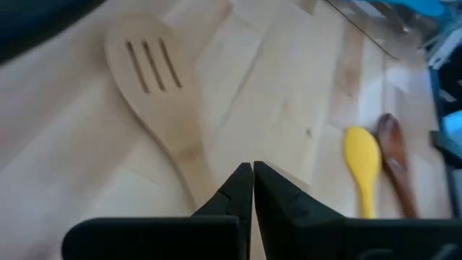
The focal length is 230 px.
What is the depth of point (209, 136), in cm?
17.6
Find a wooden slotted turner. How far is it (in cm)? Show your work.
Position in the image: (151, 69)
Edge pixels: (143, 123), (199, 92)
Size in the image = sqrt((199 - 143)**2 + (123 - 92)**2) = 64 px
True size ~ 5.0 cm
Depth = focal length * true size / size in the image = 230 * 5.0 / 64 = 18.0 cm
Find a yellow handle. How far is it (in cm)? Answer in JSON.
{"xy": [366, 191], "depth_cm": 21.5}
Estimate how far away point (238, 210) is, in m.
0.06
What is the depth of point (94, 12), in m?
0.18
